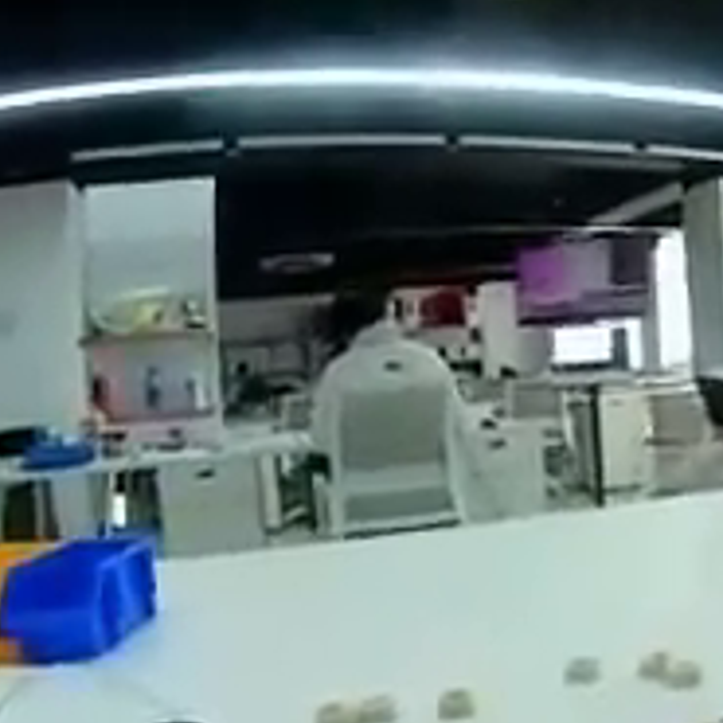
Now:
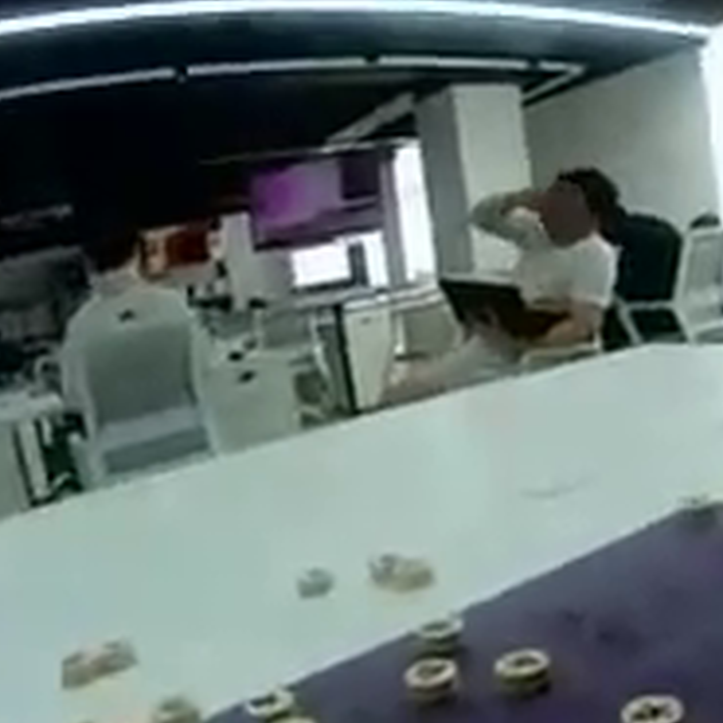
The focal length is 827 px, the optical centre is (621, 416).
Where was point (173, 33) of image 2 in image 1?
[445, 102]
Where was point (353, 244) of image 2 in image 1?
[616, 328]
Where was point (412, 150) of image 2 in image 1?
[675, 239]
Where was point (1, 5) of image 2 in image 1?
[272, 57]
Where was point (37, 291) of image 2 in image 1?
[289, 331]
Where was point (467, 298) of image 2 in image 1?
[722, 395]
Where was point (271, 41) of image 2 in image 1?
[541, 119]
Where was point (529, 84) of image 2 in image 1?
out of view
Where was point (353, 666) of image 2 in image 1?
out of view
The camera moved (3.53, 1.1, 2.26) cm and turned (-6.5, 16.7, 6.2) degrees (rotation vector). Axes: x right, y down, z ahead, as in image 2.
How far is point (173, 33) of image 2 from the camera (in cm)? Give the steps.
Match in image 1: (445, 102)
Lens distortion: too large to triangulate
Depth ≈ 397.6 cm
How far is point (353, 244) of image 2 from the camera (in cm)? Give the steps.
Match in image 1: (616, 328)
Lens distortion: too large to triangulate
Depth ≈ 340.3 cm
